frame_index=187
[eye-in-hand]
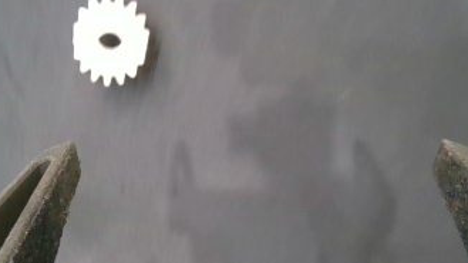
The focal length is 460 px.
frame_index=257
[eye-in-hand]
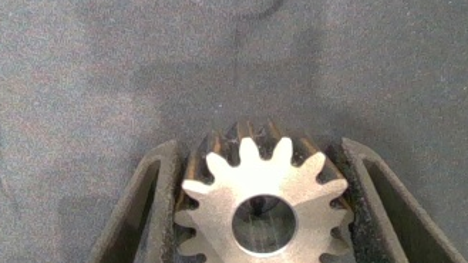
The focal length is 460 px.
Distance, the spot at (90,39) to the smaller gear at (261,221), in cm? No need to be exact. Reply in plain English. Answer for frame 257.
The 3D distance between the spot at (90,39) and the smaller gear at (261,221) comes to 6 cm.
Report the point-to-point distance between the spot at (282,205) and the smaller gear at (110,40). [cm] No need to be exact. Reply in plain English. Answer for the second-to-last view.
The Euclidean distance from the spot at (282,205) to the smaller gear at (110,40) measures 14 cm.
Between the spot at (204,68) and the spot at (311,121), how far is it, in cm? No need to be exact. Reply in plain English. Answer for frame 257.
distance from the spot at (311,121) to the spot at (204,68) is roughly 3 cm
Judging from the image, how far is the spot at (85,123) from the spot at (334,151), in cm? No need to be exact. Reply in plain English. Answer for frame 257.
The vector from the spot at (85,123) to the spot at (334,151) has a length of 7 cm.
